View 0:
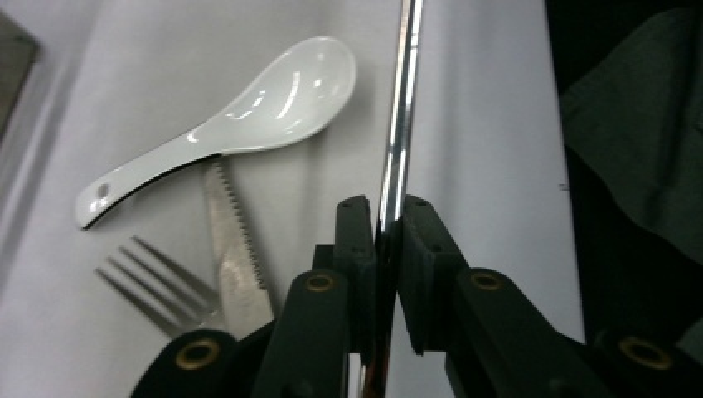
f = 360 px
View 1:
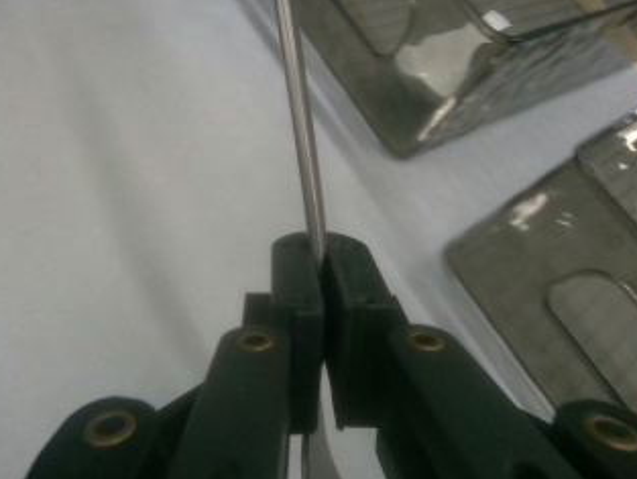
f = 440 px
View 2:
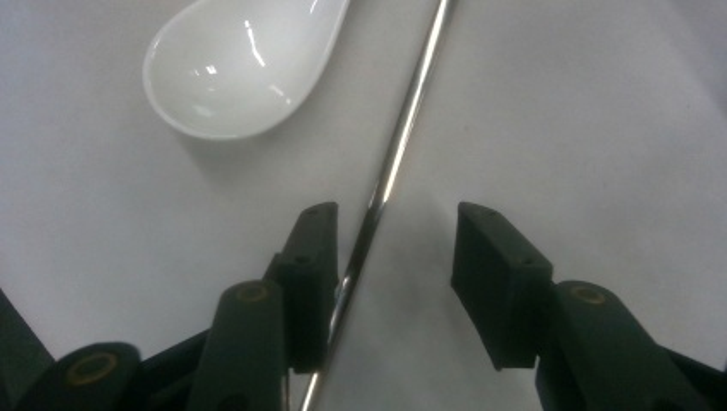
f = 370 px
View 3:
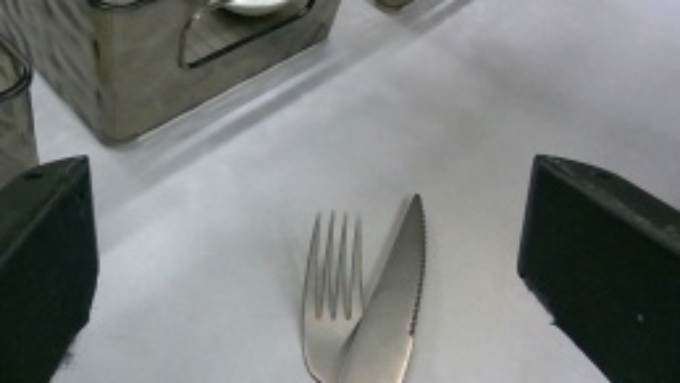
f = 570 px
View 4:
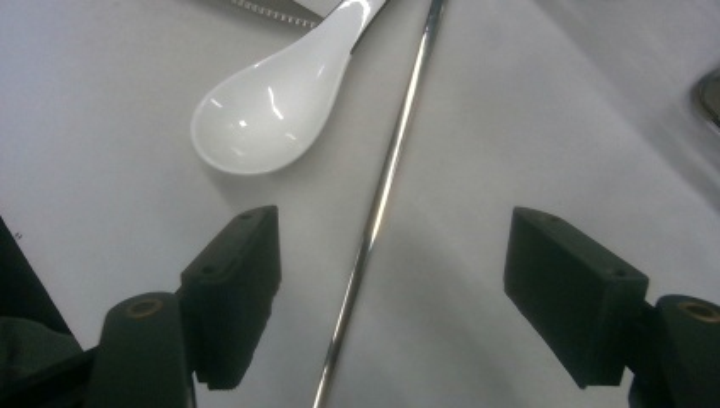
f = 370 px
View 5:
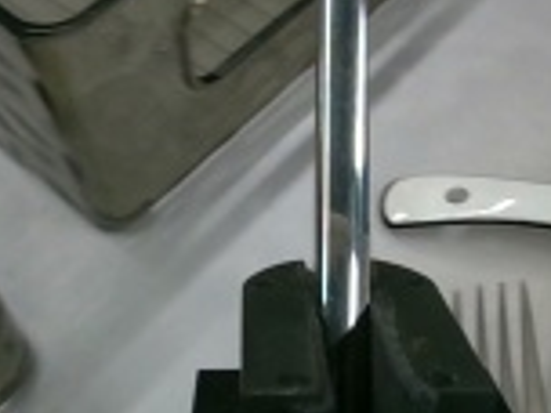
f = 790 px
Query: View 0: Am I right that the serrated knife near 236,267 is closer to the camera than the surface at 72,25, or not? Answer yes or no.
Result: Yes
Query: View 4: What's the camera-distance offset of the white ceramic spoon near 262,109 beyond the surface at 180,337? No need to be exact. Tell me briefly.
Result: Estimated 9 cm.
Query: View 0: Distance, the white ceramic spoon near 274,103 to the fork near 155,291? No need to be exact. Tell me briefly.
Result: About 9 cm.
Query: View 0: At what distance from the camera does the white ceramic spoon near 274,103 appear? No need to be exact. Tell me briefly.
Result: The camera is 16 cm from the white ceramic spoon near 274,103.
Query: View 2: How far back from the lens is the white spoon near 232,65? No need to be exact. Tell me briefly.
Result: The camera is 12 cm from the white spoon near 232,65.
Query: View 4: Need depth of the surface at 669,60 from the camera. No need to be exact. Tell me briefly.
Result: 15 cm, roughly.
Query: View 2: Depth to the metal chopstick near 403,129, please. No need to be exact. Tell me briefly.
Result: 12 cm from the camera.
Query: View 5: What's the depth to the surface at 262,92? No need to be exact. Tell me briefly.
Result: Its depth is about 23 cm.
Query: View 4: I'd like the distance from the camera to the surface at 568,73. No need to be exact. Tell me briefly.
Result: 15 cm.
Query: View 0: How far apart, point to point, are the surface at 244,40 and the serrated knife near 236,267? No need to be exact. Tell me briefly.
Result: Straight line: 11 cm.
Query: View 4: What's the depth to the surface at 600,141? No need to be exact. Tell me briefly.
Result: The surface at 600,141 sits about 14 cm away.
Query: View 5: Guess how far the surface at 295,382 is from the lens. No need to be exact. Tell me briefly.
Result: It's about 8 cm away.
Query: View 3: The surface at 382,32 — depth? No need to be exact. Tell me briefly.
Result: 34 cm from the camera.
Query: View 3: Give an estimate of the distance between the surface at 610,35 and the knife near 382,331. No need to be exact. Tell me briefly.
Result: Just about 30 cm.
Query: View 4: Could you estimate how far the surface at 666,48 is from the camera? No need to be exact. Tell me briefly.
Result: Roughly 15 cm from the viewpoint.
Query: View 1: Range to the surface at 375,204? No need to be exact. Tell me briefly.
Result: About 21 cm from the camera.
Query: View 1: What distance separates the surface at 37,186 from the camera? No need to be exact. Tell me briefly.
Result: 16 cm.
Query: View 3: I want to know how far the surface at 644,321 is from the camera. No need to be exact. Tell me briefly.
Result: Estimated at 8 cm.
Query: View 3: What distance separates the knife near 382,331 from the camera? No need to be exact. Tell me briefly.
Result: I'd estimate 22 cm.
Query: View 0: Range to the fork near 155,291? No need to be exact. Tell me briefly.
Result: Looks like 14 cm.
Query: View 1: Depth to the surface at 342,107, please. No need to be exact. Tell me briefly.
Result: I'd estimate 23 cm.
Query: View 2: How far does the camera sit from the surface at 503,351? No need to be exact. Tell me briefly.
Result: It's roughly 7 cm from the lens.
